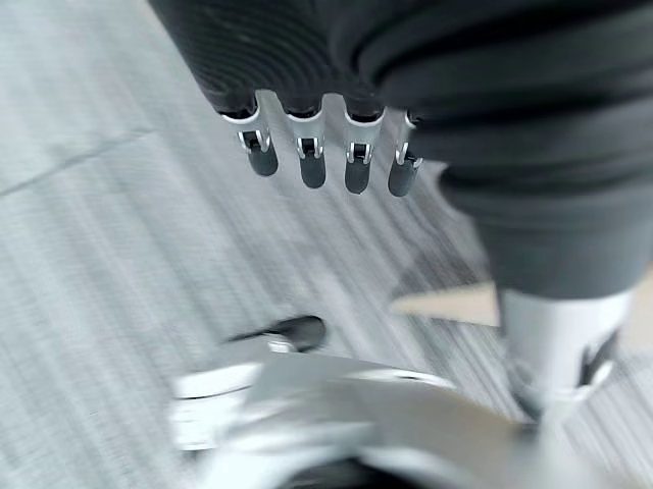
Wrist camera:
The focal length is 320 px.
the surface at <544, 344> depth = 3 in
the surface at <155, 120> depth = 25 in
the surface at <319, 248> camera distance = 25 in
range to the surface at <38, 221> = 22 in
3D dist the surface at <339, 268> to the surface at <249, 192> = 9 in
